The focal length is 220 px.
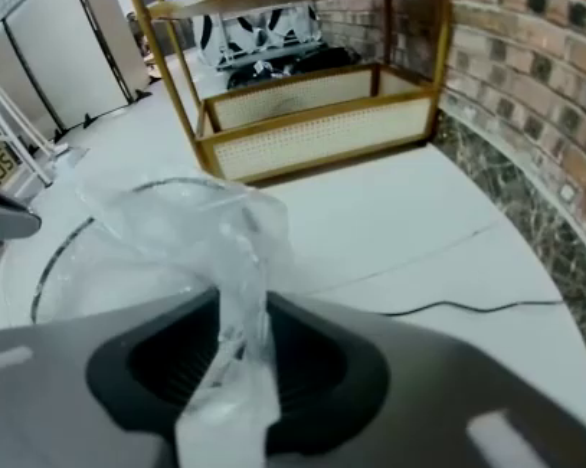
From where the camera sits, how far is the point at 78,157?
2.685 ft

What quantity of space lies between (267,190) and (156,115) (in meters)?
1.075

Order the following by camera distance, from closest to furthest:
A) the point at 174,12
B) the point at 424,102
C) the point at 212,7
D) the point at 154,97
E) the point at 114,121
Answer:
1. the point at 174,12
2. the point at 212,7
3. the point at 424,102
4. the point at 114,121
5. the point at 154,97

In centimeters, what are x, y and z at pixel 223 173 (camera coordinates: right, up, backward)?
(-16.2, 14.2, -48.4)

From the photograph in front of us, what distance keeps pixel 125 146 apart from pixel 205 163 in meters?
0.793

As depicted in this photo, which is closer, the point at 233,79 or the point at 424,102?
the point at 424,102

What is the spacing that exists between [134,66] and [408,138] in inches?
91.02

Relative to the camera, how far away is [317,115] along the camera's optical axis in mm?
437

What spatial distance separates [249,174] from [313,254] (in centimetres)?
24.0

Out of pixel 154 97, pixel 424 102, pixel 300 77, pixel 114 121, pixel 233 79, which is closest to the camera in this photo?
pixel 424 102

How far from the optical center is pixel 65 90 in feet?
3.093

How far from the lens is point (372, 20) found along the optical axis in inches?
23.16

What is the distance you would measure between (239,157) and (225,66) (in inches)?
33.32

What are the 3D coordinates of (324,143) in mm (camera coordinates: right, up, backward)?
(82, 213, -499)

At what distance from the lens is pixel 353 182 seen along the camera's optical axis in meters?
0.559

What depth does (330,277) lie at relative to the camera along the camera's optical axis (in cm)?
42.4

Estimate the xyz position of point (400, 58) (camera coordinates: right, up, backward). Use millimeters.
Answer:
(404, 562, -584)

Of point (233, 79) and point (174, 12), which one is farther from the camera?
point (233, 79)

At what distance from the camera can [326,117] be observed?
1.462 ft

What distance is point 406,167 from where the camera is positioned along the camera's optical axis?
0.576 metres

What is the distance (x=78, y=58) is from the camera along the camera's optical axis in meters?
0.804

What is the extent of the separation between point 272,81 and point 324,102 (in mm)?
208

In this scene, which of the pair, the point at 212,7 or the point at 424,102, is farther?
the point at 424,102
